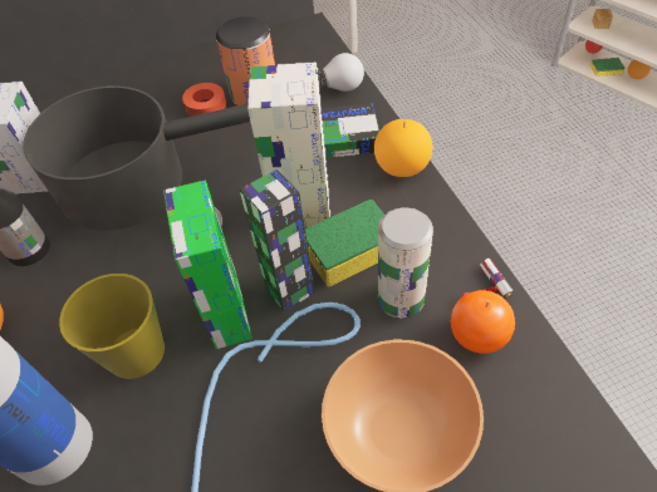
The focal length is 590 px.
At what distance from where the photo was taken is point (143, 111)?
2.669 ft

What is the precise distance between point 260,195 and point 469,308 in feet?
0.781

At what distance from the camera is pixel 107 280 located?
0.617 meters

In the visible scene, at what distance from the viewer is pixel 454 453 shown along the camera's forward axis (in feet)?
1.789

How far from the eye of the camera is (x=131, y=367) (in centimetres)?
61.1

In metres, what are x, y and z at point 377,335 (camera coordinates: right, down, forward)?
(0.054, 0.099, 0.650)

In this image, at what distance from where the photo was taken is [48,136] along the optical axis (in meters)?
0.787

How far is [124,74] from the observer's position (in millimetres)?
971

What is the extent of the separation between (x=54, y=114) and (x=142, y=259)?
22.9cm

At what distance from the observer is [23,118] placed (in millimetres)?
769

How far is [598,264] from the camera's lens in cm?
154.5

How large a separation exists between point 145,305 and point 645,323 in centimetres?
126.4

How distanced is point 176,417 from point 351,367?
0.615 ft

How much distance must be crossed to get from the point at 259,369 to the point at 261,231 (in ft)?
0.522

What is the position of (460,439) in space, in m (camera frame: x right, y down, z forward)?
(0.125, 0.184, 0.552)

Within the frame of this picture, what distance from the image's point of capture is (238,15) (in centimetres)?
108.3

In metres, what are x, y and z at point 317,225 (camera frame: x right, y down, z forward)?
(-0.013, -0.024, 0.701)
